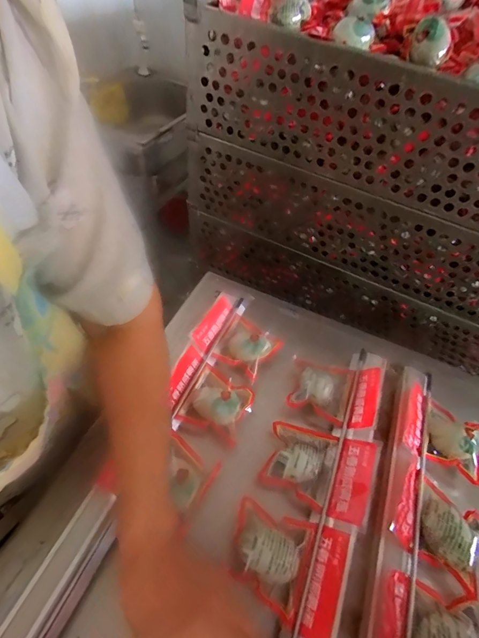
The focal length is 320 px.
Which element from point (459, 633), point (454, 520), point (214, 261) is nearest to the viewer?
point (459, 633)

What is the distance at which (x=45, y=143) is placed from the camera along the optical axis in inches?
6.70

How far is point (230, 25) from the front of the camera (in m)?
0.448

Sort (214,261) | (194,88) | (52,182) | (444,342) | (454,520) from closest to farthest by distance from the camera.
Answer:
(52,182)
(454,520)
(194,88)
(444,342)
(214,261)

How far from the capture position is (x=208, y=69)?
0.493m

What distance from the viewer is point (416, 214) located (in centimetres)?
50.0

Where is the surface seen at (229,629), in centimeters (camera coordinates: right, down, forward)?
(-0.8, 24.0, 24.9)

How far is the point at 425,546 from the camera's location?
0.338 meters

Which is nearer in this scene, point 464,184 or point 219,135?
point 464,184

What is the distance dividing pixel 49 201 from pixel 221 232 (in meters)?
0.556

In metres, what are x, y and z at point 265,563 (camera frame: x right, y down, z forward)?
(0.024, 0.226, 0.298)

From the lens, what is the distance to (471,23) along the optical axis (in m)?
0.477

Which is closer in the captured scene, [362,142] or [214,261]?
[362,142]

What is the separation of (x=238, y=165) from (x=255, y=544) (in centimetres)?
56.2

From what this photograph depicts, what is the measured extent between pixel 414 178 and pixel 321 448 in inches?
16.33

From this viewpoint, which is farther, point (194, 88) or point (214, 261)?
point (214, 261)

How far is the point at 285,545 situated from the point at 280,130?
55.2 cm

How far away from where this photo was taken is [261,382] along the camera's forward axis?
1.484 ft

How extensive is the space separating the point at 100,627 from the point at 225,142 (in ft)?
2.163

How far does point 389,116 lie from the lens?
1.460 feet

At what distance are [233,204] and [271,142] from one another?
150 mm

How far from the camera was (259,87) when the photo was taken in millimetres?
482

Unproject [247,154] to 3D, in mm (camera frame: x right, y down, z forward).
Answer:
(14, -284, 556)
